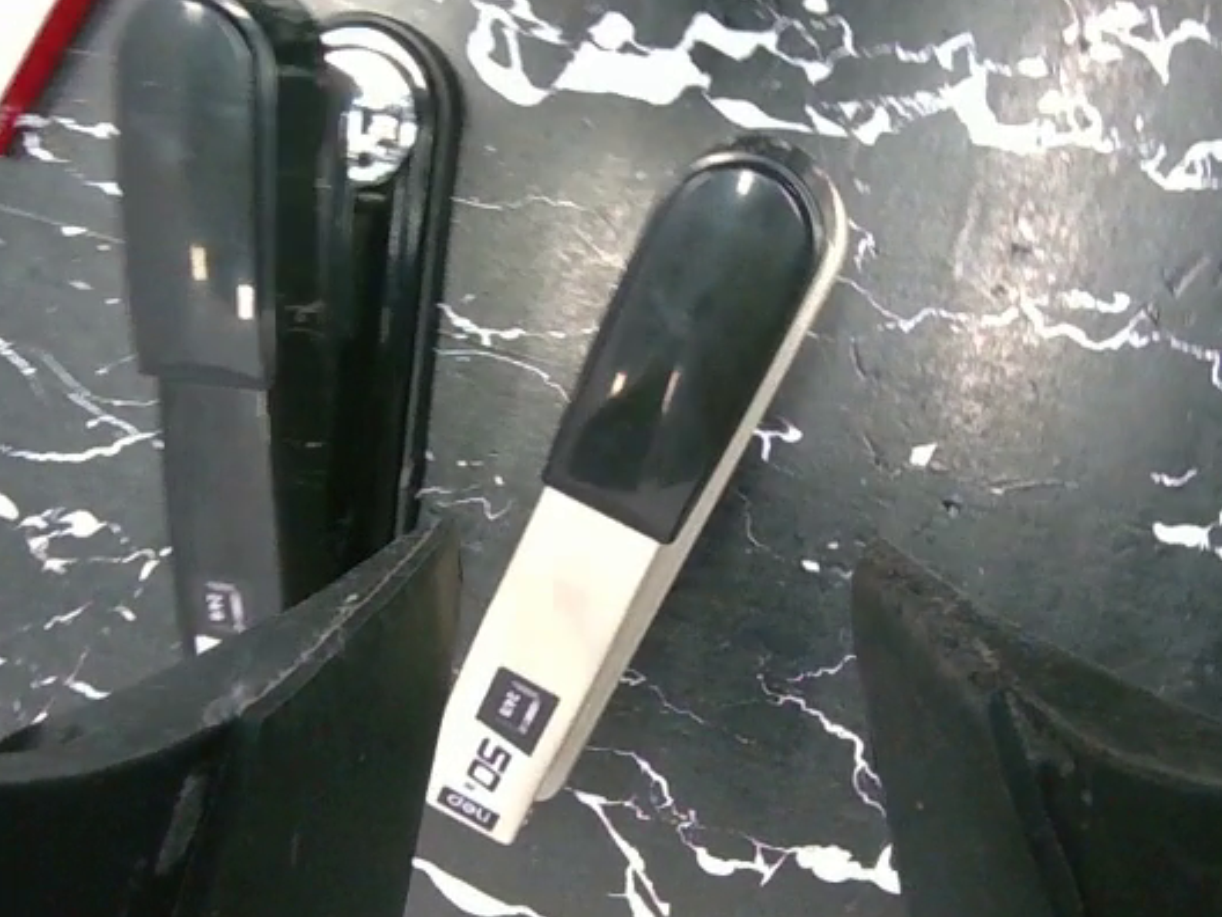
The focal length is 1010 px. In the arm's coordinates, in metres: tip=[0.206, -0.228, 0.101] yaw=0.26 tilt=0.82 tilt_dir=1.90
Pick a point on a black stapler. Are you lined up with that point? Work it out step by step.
Black stapler: pixel (290, 119)
Going straight down, the gripper lands at: (659, 534)
Gap right in the picture ≈ -0.059 m
Gap up in the picture ≈ 0.067 m
Picture right, in the arm's axes = (cos(yaw), sin(yaw)) = (cos(0.26), sin(0.26)) = (0.966, 0.257)
Picture up, in the arm's axes = (-sin(yaw), cos(yaw)) = (-0.257, 0.966)
Move = gap right × picture right + gap up × picture up = -0.059 × (0.966, 0.257) + 0.067 × (-0.257, 0.966) = (-0.074, 0.050) m
Target = tip + move = (0.206, -0.228) + (-0.074, 0.050) = (0.132, -0.178) m
Distance to move = √((-0.074)² + 0.050²) = 0.089 m
Lined up (within 0.02 m)? 0.089 ≥ 0.02, so no
